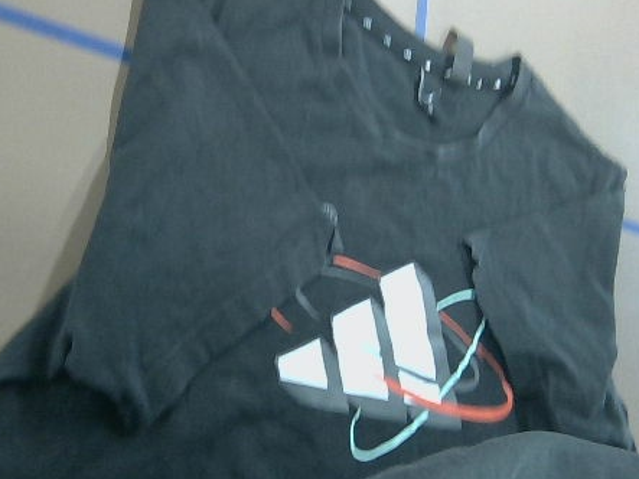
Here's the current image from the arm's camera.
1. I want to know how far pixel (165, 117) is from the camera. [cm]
I'd say 41.2 cm.
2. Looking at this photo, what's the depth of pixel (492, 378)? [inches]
21.3 in, roughly.
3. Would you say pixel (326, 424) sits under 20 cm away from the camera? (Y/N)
N
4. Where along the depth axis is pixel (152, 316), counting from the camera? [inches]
About 15.4 in from the camera.
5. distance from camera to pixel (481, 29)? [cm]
57.9 cm.
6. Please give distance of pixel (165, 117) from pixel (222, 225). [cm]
Best guess: 7.5 cm.
